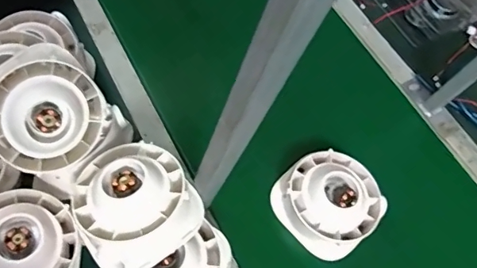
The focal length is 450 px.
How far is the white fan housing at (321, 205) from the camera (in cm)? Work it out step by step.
Endpoints: (294, 162), (365, 238)
Physical size ≈ 14.7 cm
Size in pixels = √((365 - 294)² + (238 - 162)²) = 104 px
Distance from the camera = focal length × physical size / size in pixels = 450 × 14.7 / 104 = 63.6 cm
